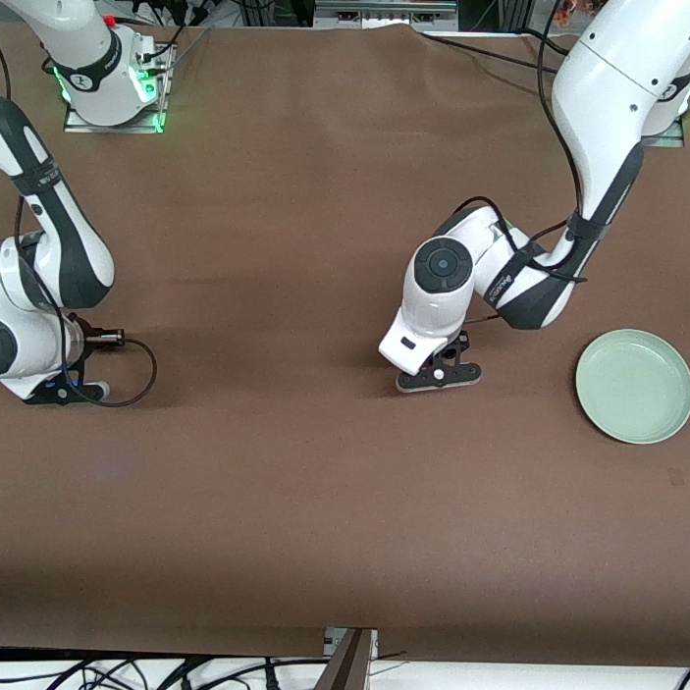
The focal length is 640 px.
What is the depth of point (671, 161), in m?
1.230
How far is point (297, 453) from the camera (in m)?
1.052
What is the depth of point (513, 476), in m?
1.041
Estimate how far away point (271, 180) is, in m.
1.224
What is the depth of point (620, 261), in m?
1.165
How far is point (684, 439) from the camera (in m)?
1.061
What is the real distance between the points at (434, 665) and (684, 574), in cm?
41.4
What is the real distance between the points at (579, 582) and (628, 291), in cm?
50.8
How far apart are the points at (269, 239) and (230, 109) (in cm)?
30.3
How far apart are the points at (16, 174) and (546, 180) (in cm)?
89.7
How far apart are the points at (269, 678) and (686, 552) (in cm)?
66.8
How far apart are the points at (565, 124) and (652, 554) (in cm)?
68.0
